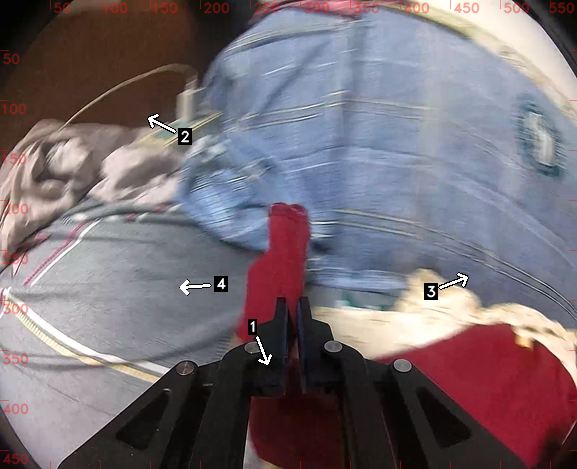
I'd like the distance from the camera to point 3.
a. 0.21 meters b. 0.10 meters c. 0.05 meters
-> a
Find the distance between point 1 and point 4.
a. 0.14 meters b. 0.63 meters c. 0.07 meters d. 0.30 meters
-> a
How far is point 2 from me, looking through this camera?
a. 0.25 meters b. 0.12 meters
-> a
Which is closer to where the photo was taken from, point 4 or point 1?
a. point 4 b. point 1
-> b
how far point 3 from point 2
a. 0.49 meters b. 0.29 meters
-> a
